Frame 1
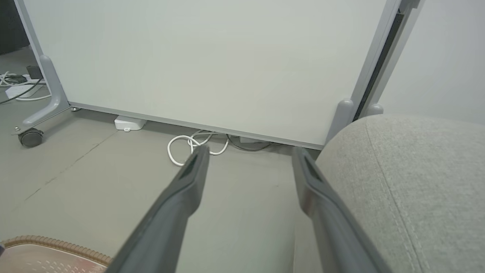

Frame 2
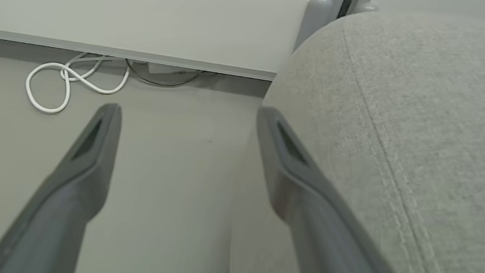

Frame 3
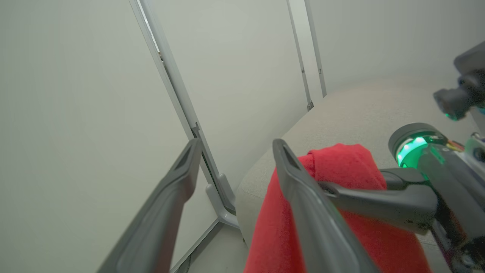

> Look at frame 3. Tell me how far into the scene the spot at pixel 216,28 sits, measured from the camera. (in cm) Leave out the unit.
81.8
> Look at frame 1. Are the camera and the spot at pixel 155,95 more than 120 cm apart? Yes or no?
no
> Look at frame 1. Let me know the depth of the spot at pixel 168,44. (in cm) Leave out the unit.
58.3
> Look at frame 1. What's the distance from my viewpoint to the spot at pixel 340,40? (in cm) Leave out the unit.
48.2
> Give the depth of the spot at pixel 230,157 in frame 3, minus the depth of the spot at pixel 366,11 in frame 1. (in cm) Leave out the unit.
44.7
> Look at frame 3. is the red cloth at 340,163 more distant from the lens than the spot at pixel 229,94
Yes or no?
no
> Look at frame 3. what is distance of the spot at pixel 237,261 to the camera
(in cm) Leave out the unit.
68.9
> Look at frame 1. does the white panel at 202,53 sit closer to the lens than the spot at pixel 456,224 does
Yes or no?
no
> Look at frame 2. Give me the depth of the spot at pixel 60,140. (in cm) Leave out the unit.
55.8
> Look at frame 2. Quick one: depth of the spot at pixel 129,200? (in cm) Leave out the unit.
51.4
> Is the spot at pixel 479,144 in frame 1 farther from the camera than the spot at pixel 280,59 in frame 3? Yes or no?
no
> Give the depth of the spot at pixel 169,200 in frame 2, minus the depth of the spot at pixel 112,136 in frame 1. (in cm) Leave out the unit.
-23.0
